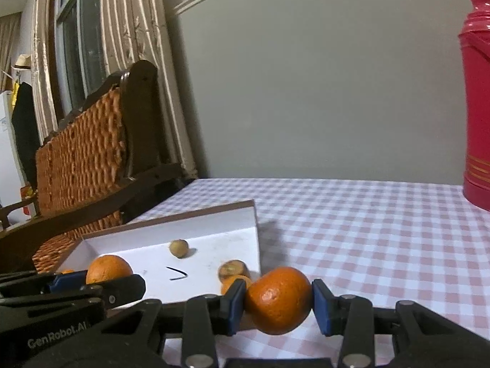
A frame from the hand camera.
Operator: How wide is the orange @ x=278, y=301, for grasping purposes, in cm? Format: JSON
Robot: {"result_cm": 3.4}
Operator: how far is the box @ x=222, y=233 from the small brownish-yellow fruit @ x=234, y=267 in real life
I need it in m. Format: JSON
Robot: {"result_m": 0.133}
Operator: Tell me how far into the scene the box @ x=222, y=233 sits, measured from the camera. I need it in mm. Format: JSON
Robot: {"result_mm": 413}
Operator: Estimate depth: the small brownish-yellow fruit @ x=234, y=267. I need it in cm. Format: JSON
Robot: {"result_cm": 28.9}
